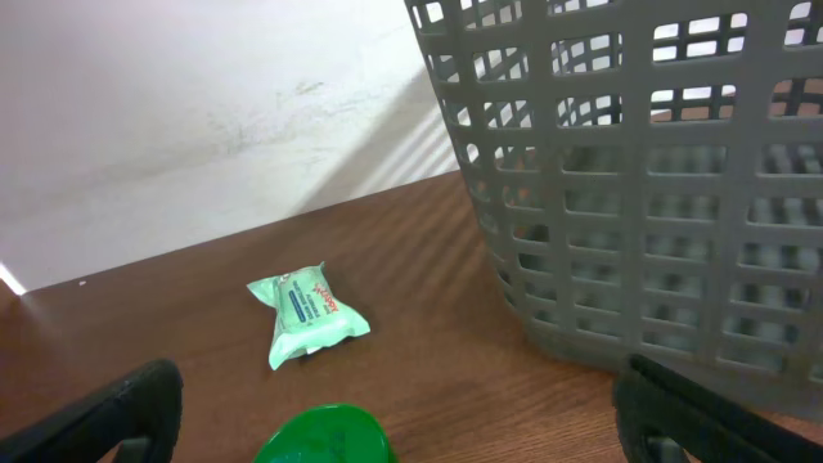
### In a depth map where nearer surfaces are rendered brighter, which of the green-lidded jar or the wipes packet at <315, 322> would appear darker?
the wipes packet

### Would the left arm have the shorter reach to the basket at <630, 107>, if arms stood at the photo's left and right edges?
no

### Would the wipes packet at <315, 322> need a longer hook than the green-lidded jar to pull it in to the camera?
yes

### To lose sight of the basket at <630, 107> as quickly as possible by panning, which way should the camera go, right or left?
left

